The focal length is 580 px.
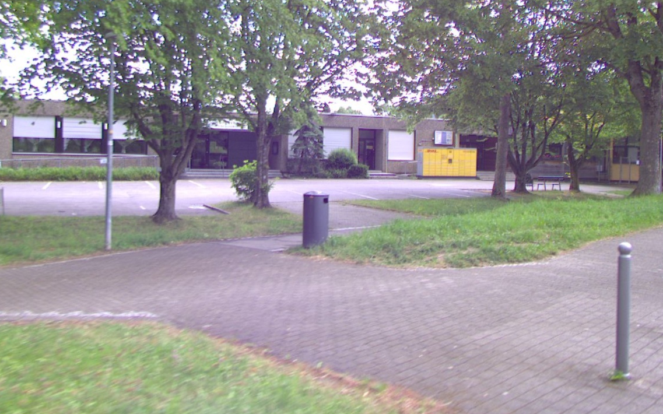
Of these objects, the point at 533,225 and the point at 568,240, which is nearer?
the point at 568,240

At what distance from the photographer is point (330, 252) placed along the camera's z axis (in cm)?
988

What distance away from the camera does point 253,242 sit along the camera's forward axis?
1182 cm

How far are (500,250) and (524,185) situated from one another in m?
24.0

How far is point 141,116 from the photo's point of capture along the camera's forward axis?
15.6 metres

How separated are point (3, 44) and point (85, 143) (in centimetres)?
1562

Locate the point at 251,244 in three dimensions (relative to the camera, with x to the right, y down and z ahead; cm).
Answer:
(-161, 71, 1158)

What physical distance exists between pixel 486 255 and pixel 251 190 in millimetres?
13717

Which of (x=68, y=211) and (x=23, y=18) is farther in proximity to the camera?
(x=68, y=211)

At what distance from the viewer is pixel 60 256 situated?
984 cm

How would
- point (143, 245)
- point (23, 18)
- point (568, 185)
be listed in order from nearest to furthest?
point (143, 245), point (23, 18), point (568, 185)

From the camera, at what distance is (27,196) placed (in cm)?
2203

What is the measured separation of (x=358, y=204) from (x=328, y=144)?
18.3 metres

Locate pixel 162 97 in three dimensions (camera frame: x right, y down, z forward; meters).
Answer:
(-3.94, -2.46, 13.19)

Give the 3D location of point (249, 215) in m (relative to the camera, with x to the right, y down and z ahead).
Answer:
(-2.41, 0.24, 17.03)

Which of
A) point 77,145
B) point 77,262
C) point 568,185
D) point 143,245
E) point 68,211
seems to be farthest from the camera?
point 568,185

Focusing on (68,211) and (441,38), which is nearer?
(68,211)

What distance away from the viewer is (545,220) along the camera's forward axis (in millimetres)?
10708

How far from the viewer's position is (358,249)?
966 centimetres

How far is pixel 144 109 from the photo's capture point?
14.5 meters

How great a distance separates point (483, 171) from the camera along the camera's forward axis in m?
42.6

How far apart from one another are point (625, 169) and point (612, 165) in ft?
2.98

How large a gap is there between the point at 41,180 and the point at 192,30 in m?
22.5
